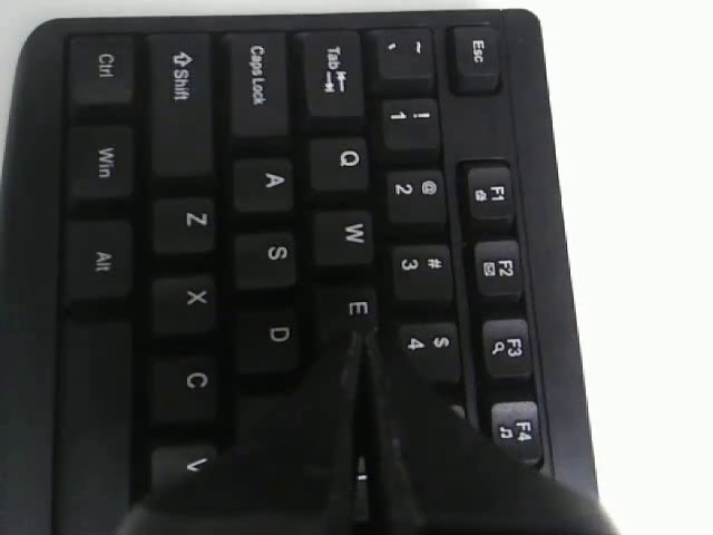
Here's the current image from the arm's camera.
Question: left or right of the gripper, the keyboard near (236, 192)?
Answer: From what I can see, left.

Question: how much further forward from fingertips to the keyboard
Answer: Approximately 3.0 cm.

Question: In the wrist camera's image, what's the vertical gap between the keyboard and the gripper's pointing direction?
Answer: 3.9 cm up in the wrist view.

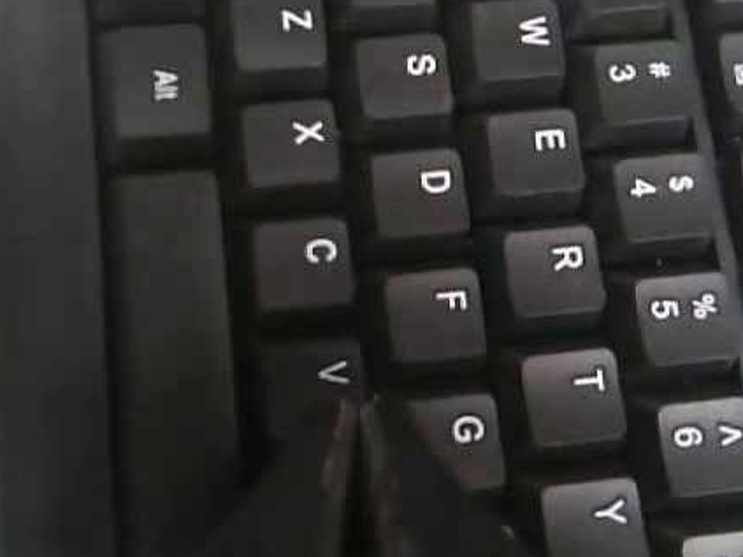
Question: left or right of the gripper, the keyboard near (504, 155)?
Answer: From what I can see, right.

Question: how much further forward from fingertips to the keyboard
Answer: Approximately 3.2 cm.

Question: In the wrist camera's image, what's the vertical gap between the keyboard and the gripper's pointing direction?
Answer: 4.2 cm up in the wrist view.

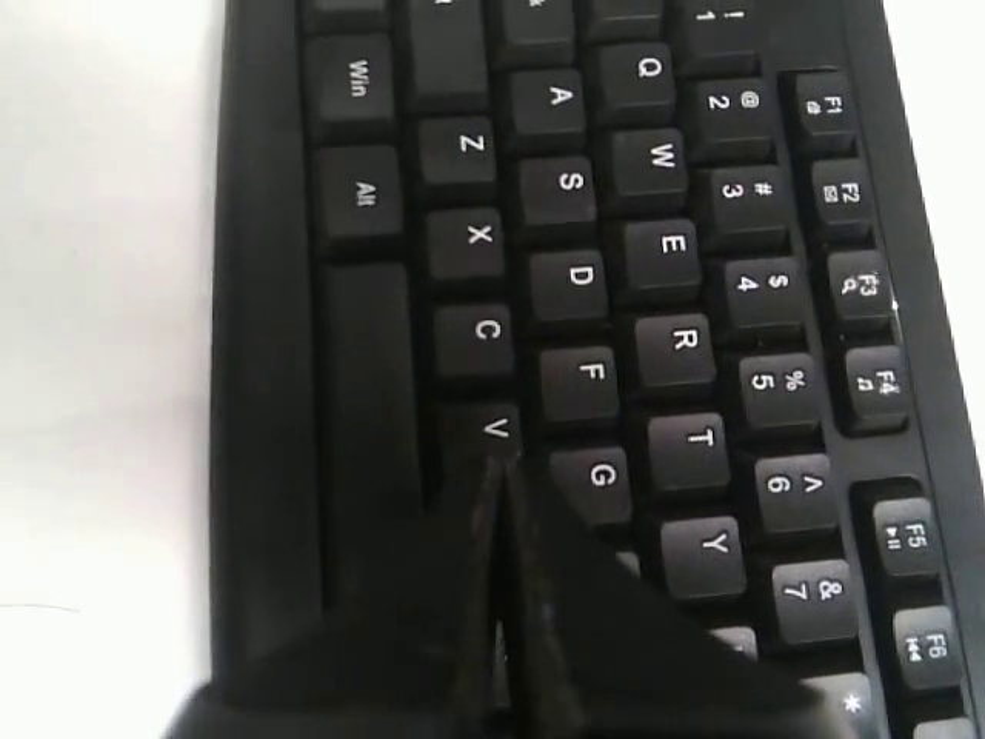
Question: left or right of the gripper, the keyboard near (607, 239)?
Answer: From what I can see, right.

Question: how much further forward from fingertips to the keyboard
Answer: Approximately 4.6 cm.

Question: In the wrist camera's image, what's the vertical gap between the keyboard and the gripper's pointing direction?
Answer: 4.0 cm up in the wrist view.

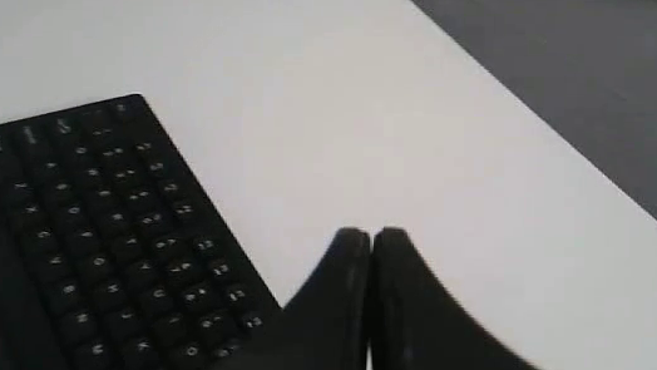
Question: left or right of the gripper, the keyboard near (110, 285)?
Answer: From what I can see, left.

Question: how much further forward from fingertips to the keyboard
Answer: Approximately 18.5 cm.

